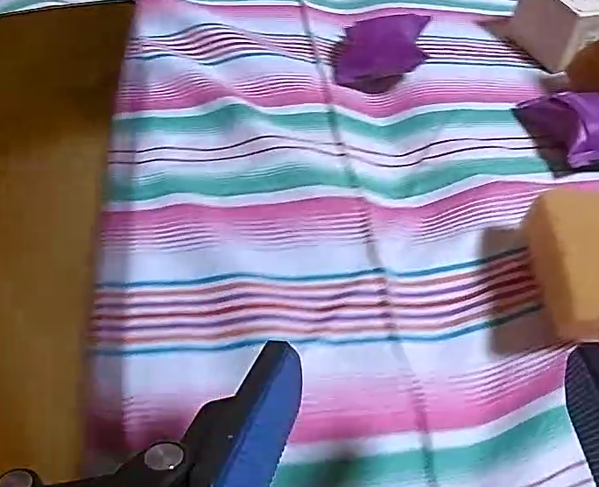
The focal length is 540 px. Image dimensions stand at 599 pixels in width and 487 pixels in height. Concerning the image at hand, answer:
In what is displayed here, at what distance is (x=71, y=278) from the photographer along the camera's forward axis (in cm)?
21.5

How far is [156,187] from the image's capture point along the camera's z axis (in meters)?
0.241

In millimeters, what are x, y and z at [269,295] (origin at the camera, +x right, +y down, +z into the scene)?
(-12, 20, 208)

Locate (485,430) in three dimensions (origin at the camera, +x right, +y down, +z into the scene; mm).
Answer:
(64, 69, 179)

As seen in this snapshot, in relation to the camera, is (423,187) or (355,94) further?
(355,94)

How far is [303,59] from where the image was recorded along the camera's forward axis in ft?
0.977

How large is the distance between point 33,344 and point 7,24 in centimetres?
17.1

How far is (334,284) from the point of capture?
21.2 centimetres

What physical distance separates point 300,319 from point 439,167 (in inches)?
4.36

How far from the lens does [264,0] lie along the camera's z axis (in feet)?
1.112

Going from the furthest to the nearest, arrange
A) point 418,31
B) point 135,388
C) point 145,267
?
point 418,31 → point 145,267 → point 135,388

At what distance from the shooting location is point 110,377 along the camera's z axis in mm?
187

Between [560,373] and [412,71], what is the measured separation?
194mm

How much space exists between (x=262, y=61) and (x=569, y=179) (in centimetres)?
18.2

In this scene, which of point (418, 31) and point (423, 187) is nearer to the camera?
point (423, 187)

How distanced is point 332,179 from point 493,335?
9.9 cm

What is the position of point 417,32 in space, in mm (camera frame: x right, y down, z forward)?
(64, -122, 289)

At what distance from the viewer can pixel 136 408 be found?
180 millimetres

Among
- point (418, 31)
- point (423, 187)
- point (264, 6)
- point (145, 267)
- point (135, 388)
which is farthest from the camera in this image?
point (264, 6)

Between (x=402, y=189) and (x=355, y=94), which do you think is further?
(x=355, y=94)

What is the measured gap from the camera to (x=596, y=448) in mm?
86

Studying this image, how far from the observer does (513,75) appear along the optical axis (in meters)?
0.310

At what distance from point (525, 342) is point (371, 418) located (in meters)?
0.072
